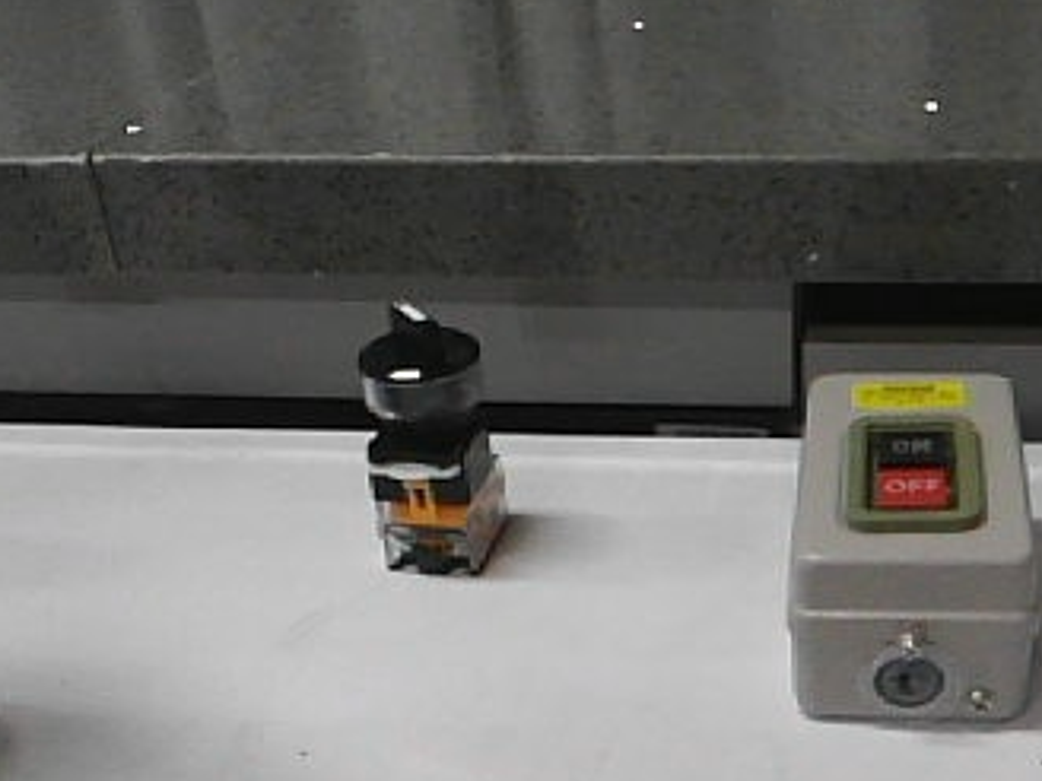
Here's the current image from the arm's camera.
[request] I'm wondering whether the switch box at pixel x=913, y=544 is less wide than 10 centimeters.
[reply] yes
